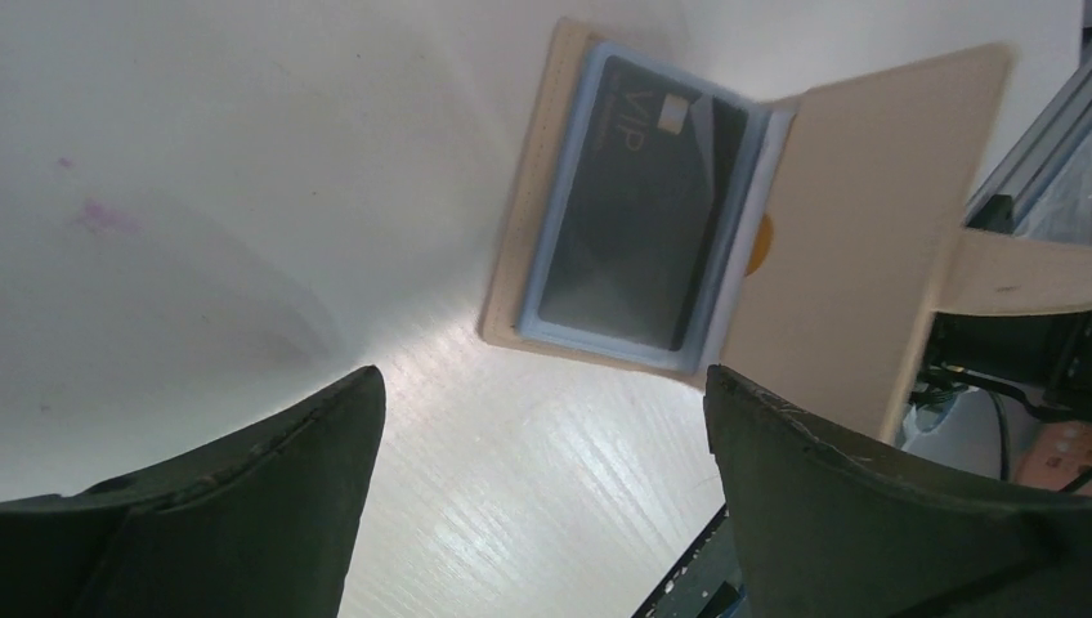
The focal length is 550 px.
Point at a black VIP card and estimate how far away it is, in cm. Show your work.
Location: (643, 222)
Opposite edges: (617, 337), (685, 85)
Size in pixels = √((685 − 617)² + (337 − 85)²) = 261 px
Physical size ≈ 9.2 cm
Distance from the camera = focal length × physical size ÷ size in pixels = 550 × 9.2 ÷ 261 = 19.4 cm
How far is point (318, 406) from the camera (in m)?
0.112
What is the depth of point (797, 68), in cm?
23.9
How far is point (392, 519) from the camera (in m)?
0.177
